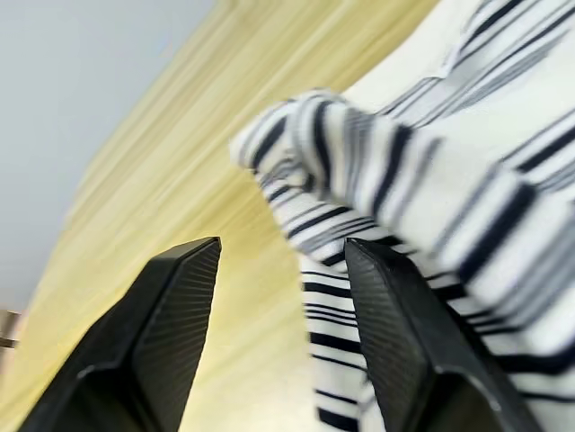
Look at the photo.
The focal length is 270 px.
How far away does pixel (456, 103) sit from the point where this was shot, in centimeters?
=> 10.4 centimeters, roughly.
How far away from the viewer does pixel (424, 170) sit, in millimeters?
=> About 88 millimeters from the camera.
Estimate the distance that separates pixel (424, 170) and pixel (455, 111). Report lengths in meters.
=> roughly 0.035 meters
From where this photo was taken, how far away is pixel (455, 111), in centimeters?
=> Close to 10.2 centimeters.
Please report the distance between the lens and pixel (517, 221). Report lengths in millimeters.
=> Estimated at 73 millimeters.
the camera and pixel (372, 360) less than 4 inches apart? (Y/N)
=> Y
